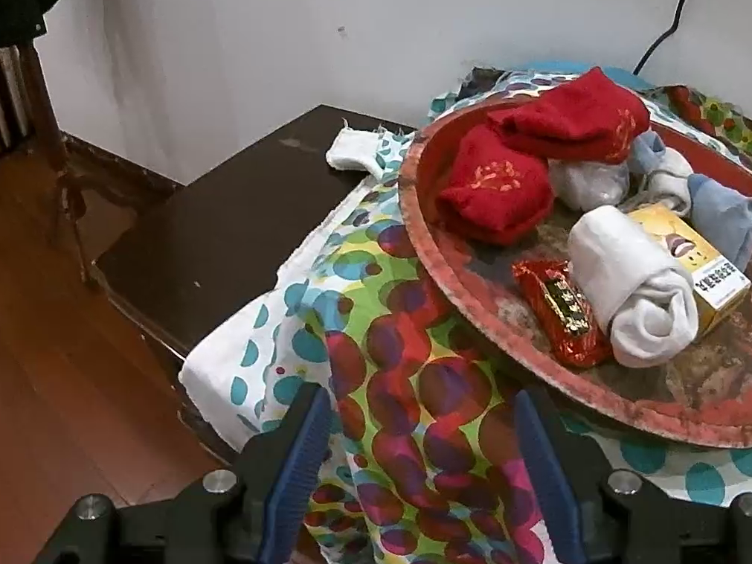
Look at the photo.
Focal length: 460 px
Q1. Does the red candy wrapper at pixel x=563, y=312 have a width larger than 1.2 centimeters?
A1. Yes.

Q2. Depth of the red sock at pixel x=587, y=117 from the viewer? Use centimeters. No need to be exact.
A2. Approx. 25 centimeters.

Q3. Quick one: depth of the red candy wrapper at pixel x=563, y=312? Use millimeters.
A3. Approx. 209 millimeters.

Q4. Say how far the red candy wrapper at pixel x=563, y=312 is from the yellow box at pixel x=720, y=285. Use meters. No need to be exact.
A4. Approx. 0.10 meters.

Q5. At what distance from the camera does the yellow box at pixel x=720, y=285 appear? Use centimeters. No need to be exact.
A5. Approx. 22 centimeters.

